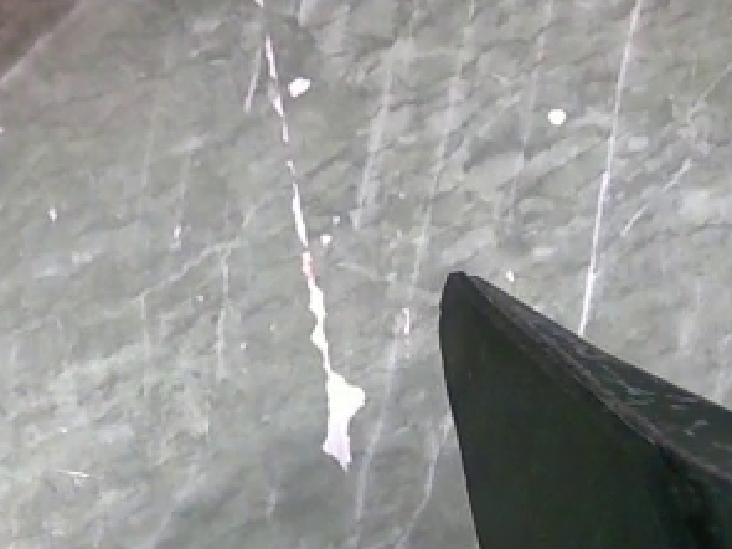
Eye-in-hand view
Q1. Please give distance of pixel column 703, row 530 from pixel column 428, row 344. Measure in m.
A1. Around 0.32 m, point to point.

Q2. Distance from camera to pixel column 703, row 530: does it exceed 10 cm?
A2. no

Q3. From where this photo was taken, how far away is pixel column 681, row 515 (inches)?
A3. Approximately 4 in.

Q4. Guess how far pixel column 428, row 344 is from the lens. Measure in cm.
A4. Maybe 41 cm.

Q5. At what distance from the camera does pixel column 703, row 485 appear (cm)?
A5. Close to 8 cm.

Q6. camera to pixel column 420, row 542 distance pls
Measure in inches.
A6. It's about 16 in away.

